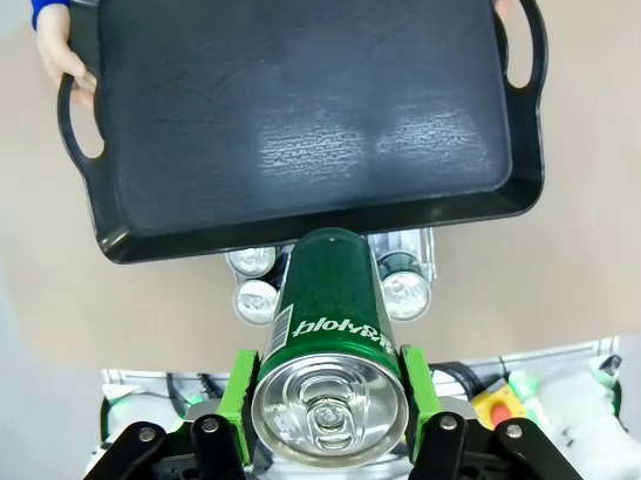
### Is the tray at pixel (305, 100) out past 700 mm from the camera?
no

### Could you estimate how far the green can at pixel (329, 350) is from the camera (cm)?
11.6 cm

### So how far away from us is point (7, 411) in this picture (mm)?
1919 mm

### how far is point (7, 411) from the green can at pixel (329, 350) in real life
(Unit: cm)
279.9 cm

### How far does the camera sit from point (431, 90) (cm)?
32.1 cm

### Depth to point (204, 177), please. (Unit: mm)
364 mm

